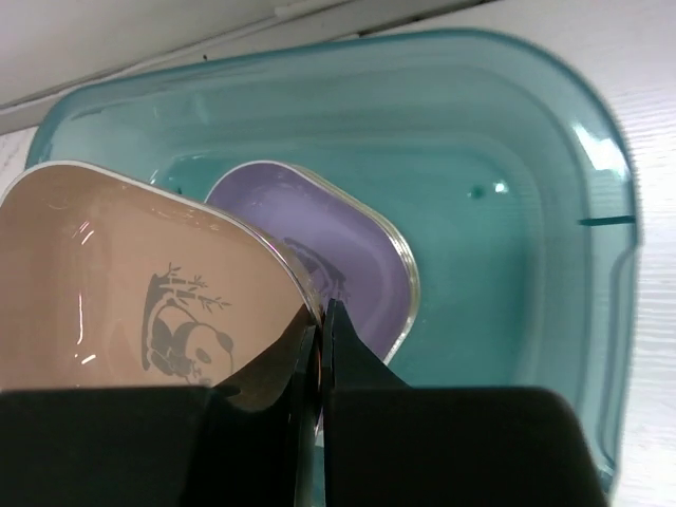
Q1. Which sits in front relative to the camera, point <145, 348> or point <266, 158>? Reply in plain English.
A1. Point <145, 348>, it seems.

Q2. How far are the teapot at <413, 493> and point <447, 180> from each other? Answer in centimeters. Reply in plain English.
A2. I can't find the teapot in this picture.

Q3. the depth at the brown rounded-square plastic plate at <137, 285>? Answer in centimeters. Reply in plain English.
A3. 17.8 cm.

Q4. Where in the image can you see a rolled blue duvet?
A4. No rolled blue duvet in view, so I can't say.

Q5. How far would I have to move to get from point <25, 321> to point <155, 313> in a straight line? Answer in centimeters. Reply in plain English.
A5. Close to 5.7 cm.

